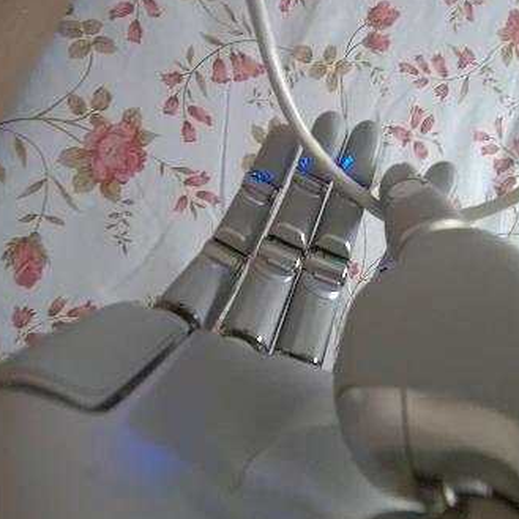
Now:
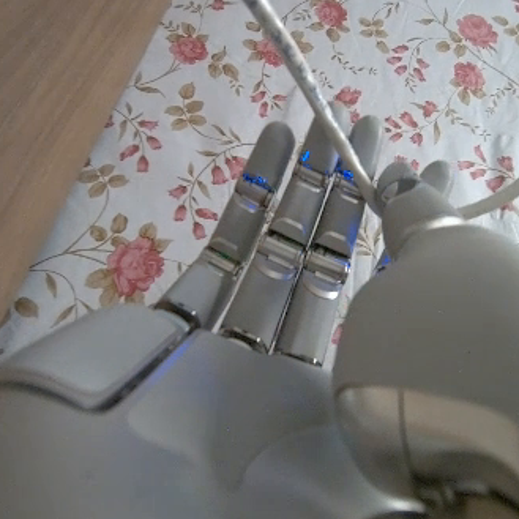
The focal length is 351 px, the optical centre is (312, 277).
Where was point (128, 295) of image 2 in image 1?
[104, 184]
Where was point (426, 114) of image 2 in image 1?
[461, 64]
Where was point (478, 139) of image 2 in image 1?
[503, 111]
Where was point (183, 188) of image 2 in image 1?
[179, 76]
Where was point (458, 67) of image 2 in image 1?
[513, 14]
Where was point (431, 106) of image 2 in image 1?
[469, 56]
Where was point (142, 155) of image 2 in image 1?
[136, 19]
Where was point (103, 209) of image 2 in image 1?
[84, 75]
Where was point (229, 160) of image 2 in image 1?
[235, 56]
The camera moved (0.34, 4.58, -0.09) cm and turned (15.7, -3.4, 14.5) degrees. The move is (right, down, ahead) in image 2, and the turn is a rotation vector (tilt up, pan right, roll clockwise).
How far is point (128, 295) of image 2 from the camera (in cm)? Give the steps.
Same point in image 1: (104, 184)
Lens distortion: small, but non-square pixels can throw off triangulation
Depth ≈ 36.3 cm
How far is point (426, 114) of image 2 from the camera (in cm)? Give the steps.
Same point in image 1: (461, 64)
Lens distortion: small, but non-square pixels can throw off triangulation
Depth ≈ 48.3 cm
